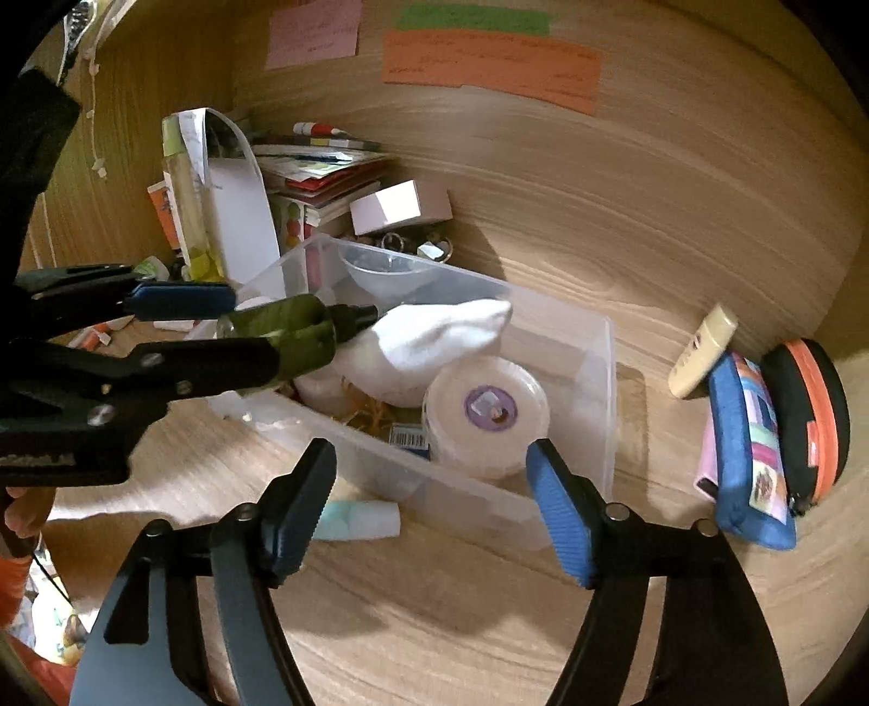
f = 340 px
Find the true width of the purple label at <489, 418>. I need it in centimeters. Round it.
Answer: Close to 3 cm.
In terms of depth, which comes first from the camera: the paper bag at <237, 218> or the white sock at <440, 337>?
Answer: The white sock, by the look of it.
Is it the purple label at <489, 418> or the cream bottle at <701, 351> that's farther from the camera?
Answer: The cream bottle.
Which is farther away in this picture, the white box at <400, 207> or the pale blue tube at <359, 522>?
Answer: the white box
